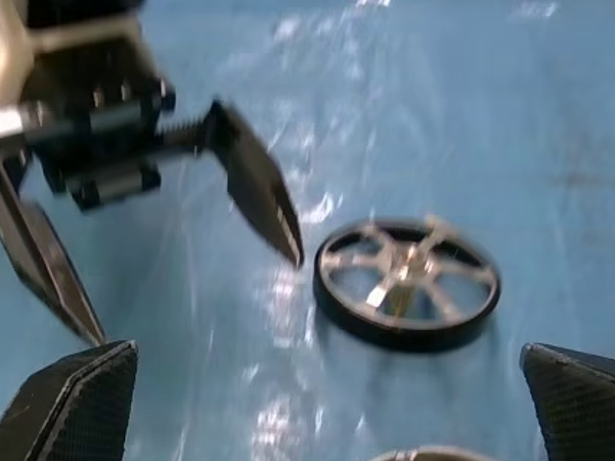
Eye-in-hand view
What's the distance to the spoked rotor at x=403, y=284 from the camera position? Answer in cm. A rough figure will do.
26cm
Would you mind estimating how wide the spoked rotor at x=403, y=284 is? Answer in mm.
87mm
